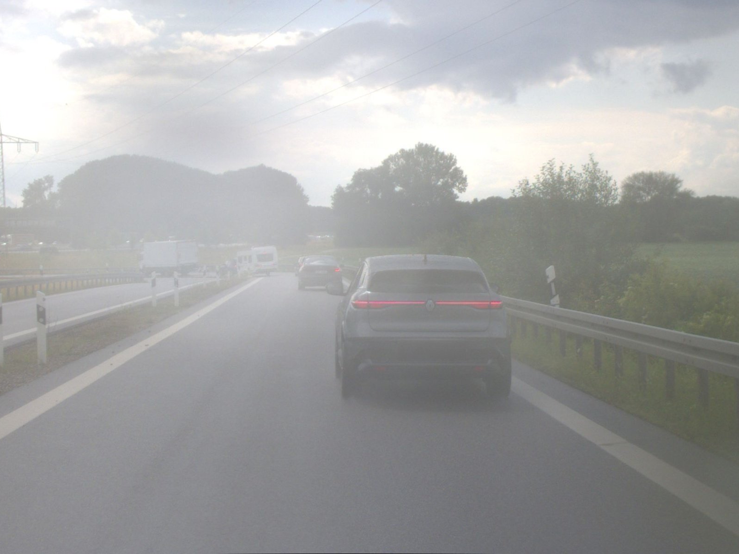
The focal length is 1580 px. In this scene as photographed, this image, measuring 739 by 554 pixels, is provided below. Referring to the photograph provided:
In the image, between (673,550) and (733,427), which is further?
(733,427)

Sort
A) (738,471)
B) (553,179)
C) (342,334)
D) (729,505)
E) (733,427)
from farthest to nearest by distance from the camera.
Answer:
(553,179) > (342,334) > (733,427) > (738,471) > (729,505)

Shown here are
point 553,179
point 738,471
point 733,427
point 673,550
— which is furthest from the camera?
point 553,179

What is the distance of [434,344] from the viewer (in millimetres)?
15218

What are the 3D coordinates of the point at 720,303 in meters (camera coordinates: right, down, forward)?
(6.25, 0.46, 28.31)

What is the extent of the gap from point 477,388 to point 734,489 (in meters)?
5.03

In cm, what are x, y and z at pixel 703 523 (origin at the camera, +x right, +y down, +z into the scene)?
(191, 140, 907)

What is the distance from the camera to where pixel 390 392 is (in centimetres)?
1516

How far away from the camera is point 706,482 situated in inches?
423

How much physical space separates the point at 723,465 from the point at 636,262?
28182 millimetres

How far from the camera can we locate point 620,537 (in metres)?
8.54

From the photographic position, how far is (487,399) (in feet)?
49.8

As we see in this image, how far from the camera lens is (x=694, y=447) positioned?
12.8 metres

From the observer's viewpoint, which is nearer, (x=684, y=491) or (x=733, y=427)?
(x=684, y=491)

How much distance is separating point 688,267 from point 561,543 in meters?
24.7

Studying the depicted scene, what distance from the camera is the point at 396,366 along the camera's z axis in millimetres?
15147

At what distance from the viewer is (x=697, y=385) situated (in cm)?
1742

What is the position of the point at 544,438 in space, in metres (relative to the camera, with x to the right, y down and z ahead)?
(1.66, 1.53, 15.04)

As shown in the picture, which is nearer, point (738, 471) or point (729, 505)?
point (729, 505)

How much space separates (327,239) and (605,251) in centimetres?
2259

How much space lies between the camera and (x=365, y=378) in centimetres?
1516

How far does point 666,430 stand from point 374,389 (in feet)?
9.27

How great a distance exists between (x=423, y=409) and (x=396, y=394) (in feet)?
1.02
